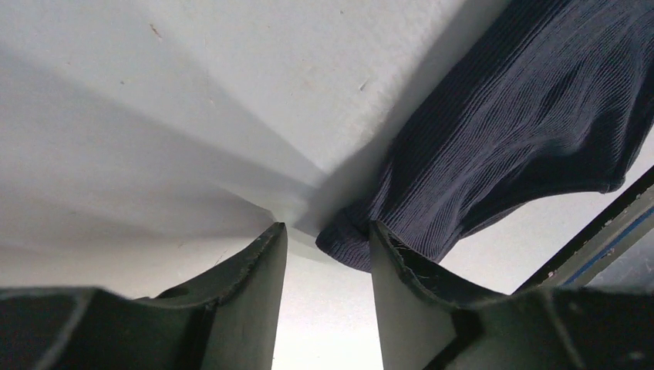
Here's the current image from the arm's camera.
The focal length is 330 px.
Q1. depth from camera for the navy cloth at (x=525, y=131)
Answer in cm. Roughly is fine.
A1. 16 centimeters.

Q2. Is the gripper lined up with the navy cloth at (x=525, y=131) to within 4 centimeters?
A2. No.

